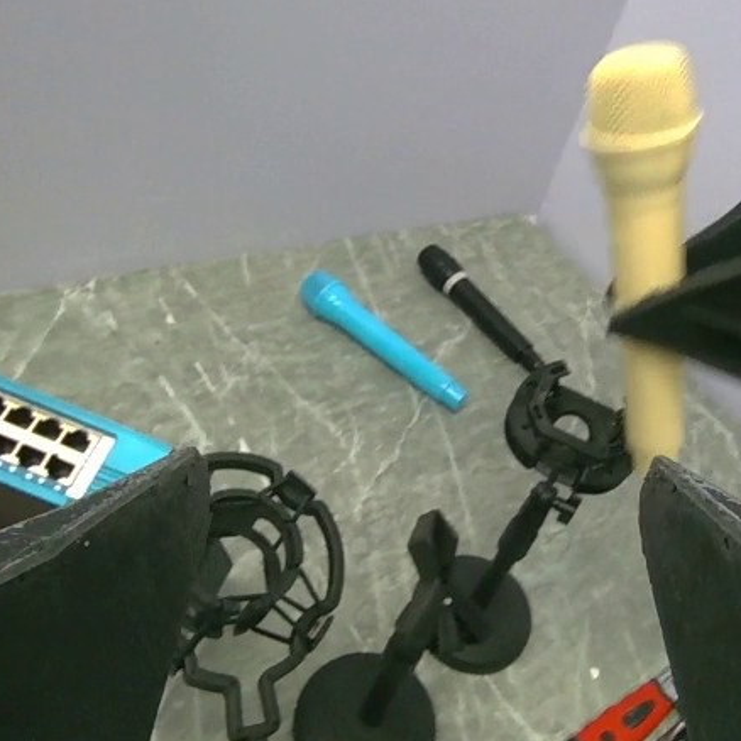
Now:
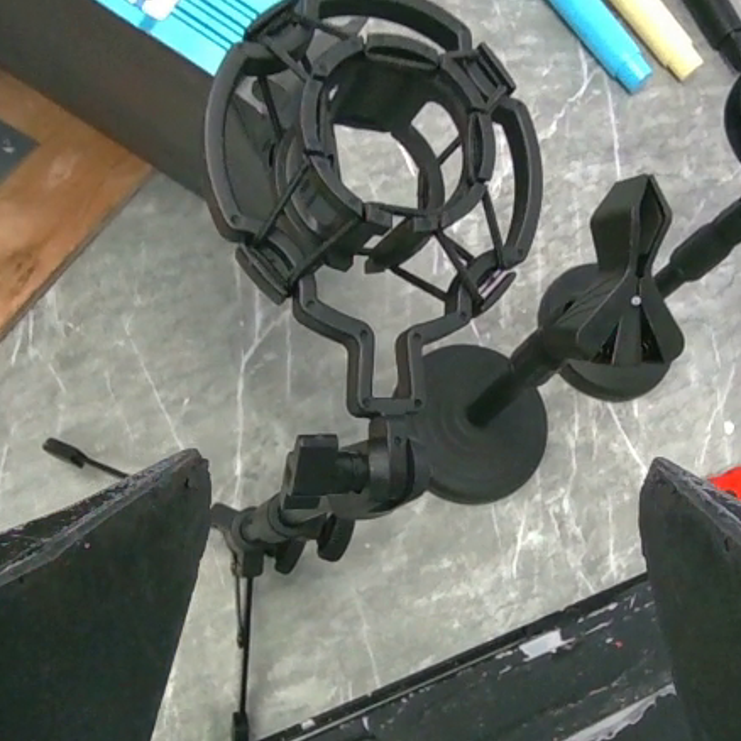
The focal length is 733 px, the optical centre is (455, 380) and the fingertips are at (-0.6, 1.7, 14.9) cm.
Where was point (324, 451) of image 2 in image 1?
out of view
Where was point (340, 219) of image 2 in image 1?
[208, 609]
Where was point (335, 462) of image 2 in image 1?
out of view
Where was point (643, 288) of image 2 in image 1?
[450, 590]
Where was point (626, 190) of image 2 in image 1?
[423, 524]
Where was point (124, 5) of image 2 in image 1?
[50, 493]
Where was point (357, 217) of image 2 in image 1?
[217, 608]
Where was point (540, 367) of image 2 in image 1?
[401, 664]
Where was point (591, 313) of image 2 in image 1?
[416, 618]
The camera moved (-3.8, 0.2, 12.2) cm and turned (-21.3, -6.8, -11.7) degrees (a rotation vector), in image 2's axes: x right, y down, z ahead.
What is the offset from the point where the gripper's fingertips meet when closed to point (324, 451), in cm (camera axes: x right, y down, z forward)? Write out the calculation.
Match in image 1: out of view, so can't triangulate
Depth by eye ≈ 17.1 cm
Right of the camera = (x - centre x) × depth / focal length = (324 - 455) × 17.1 / 733 = -3.1 cm
Down from the camera = (y - centre y) × depth / focal length = (451 - 380) × 17.1 / 733 = 1.7 cm
Offset = (right, down, depth) - fingertips = (-3.1, 1.7, 17.1) - (-0.6, 1.7, 14.9) = (-2.5, 0.0, 2.2) cm
Between the fingers? maybe
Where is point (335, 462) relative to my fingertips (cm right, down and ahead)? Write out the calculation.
Match in image 1: out of view, so can't triangulate
Depth by eye ≈ 17.5 cm
Right of the camera = (x - centre x) × depth / focal length = (335 - 455) × 17.5 / 733 = -2.9 cm
Down from the camera = (y - centre y) × depth / focal length = (462 - 380) × 17.5 / 733 = 2.0 cm
Offset = (right, down, depth) - fingertips = (-2.9, 2.0, 17.5) - (-0.6, 1.7, 14.9) = (-2.3, 0.3, 2.6) cm
Between the fingers? no
